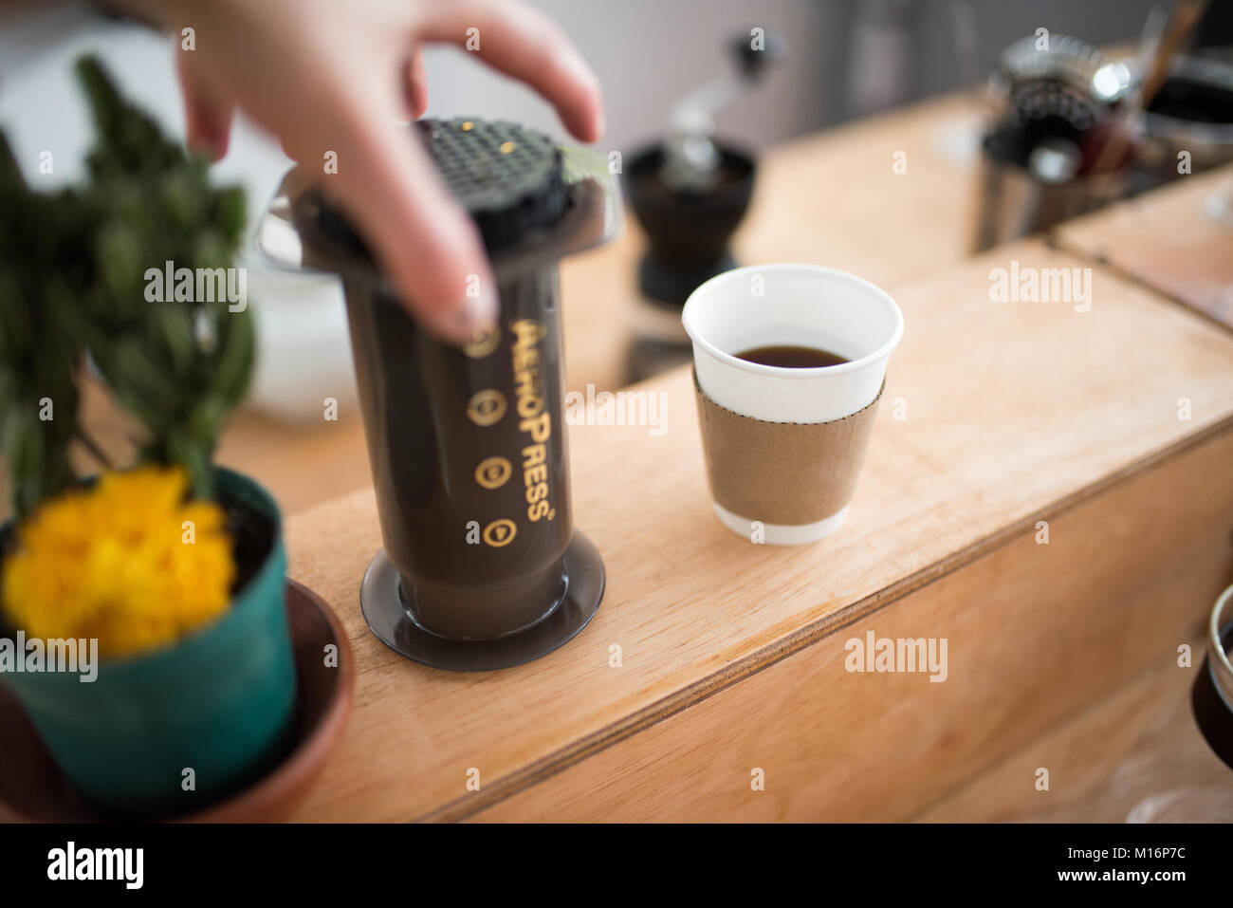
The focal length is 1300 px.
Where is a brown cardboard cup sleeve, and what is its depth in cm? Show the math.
Pixel: (783, 461)
Endpoints: (707, 456), (859, 467)
Size in the image = sqrt((859 - 707)^2 + (467 - 456)^2) = 152 px
Actual size ≈ 5.4 cm
Depth = focal length * actual size / size in the image = 1300 * 5.4 / 152 = 46.2 cm
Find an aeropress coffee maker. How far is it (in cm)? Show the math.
Pixel: (469, 403)
Endpoints: (461, 122), (476, 670)
Size in the image = sqrt((476 - 461)^2 + (670 - 122)^2) = 548 px
Actual size ≈ 16.4 cm
Depth = focal length * actual size / size in the image = 1300 * 16.4 / 548 = 38.9 cm
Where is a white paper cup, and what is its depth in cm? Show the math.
Pixel: (790, 324)
Endpoints: (781, 543), (796, 267)
Size in the image = sqrt((796 - 781)^2 + (543 - 267)^2) = 276 px
Actual size ≈ 10.0 cm
Depth = focal length * actual size / size in the image = 1300 * 10.0 / 276 = 47.1 cm
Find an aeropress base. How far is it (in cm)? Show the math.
Pixel: (484, 652)
Endpoints: (370, 629), (597, 604)
Size in the image = sqrt((597 - 370)^2 + (629 - 604)^2) = 228 px
Actual size ≈ 7.9 cm
Depth = focal length * actual size / size in the image = 1300 * 7.9 / 228 = 45.0 cm
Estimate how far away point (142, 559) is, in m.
0.323
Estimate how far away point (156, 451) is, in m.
0.343
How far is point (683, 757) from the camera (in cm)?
45.3
